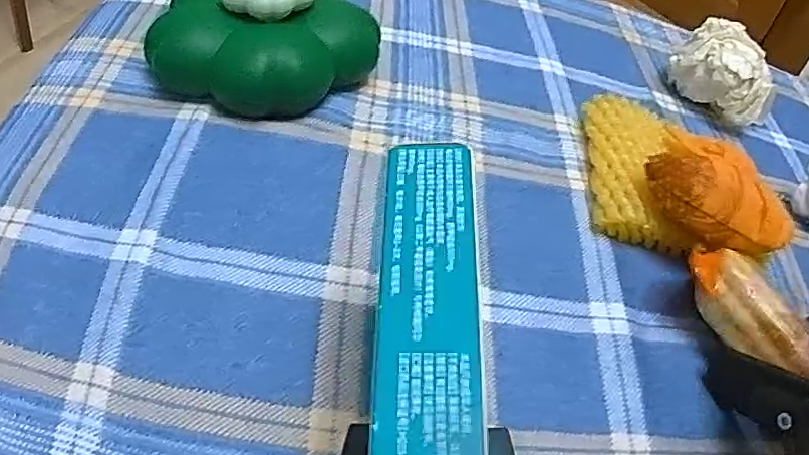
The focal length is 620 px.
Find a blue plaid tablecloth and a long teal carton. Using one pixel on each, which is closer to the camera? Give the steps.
Blue plaid tablecloth: pixel (123, 265), depth ≈ 16.9 cm
Long teal carton: pixel (427, 325), depth ≈ 11.1 cm
Depths: 11.1 < 16.9
Closer to the camera: long teal carton
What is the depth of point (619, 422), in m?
0.178
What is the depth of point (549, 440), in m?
0.169
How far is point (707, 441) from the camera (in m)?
0.181
